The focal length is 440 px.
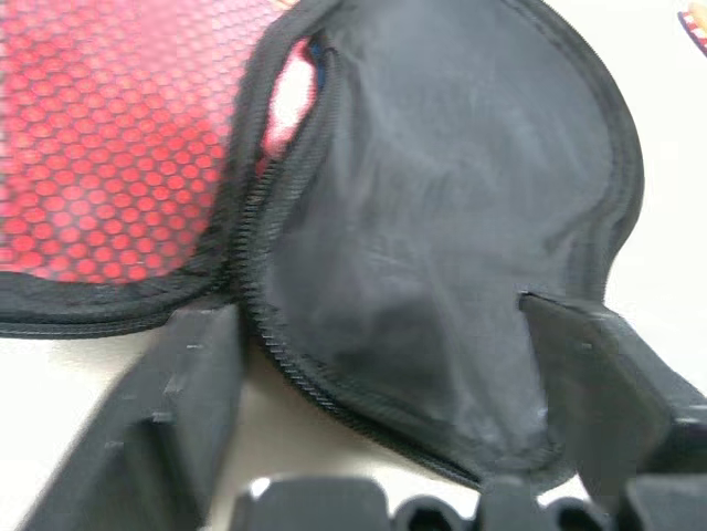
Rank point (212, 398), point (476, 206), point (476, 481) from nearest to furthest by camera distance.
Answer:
point (212, 398)
point (476, 481)
point (476, 206)

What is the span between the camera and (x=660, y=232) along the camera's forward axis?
206mm

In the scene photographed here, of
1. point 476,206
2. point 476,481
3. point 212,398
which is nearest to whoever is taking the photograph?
point 212,398

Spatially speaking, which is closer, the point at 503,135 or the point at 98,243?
the point at 98,243

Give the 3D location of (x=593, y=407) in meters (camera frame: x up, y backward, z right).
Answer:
(-0.024, -0.075, 0.042)

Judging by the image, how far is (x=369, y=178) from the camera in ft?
0.442

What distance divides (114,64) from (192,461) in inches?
4.09

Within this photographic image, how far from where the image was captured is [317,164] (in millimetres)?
121

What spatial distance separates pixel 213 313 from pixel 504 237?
0.112 m

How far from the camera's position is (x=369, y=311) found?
0.115 metres

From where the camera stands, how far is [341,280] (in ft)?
0.376

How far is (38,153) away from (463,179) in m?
0.127

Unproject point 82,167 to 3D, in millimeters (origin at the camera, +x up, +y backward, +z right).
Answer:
(23, -101, -63)

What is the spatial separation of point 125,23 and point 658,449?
0.510 ft

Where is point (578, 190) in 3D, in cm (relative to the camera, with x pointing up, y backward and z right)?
(3.3, -18.6, 9.7)

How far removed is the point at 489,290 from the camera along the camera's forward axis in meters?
0.140

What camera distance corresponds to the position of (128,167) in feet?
0.345

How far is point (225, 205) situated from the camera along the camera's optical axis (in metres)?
0.106

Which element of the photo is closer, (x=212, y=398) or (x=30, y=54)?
(x=212, y=398)

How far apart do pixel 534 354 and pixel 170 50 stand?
125 millimetres

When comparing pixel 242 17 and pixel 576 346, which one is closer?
pixel 576 346

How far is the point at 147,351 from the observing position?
2.80 inches

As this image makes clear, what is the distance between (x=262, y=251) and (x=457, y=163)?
0.091 meters
